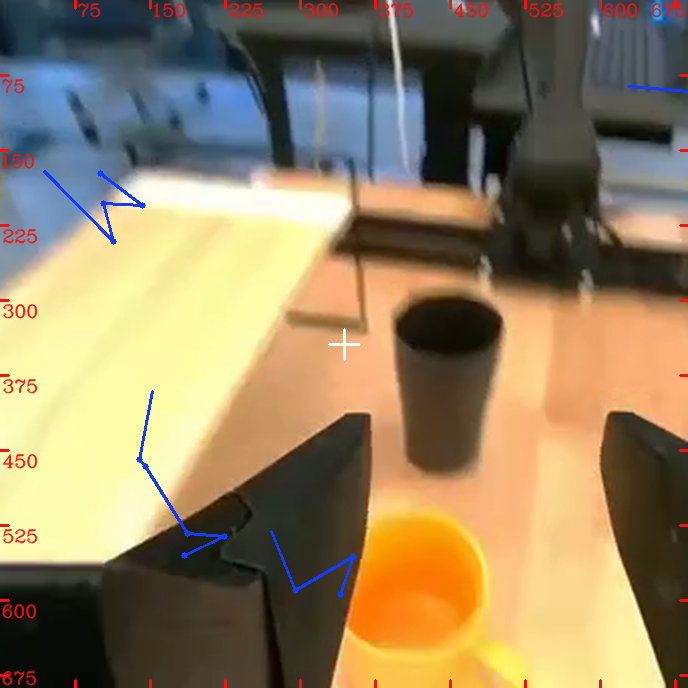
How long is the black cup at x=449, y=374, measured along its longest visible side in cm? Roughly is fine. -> About 14 centimetres.
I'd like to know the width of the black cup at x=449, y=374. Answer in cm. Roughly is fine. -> 6 centimetres wide.
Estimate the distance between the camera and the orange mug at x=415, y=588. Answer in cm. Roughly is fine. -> 42 centimetres or so.
